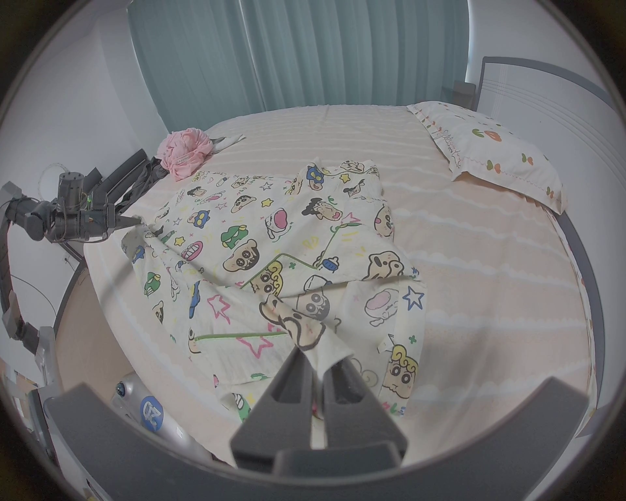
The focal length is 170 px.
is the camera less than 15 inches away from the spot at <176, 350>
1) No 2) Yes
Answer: 2
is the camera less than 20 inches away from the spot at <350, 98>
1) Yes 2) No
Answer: 2
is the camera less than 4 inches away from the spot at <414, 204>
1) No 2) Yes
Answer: 1
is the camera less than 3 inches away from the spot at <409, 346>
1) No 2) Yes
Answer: 1
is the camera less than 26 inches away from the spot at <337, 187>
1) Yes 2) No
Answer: 1
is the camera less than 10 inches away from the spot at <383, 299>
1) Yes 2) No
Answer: 1
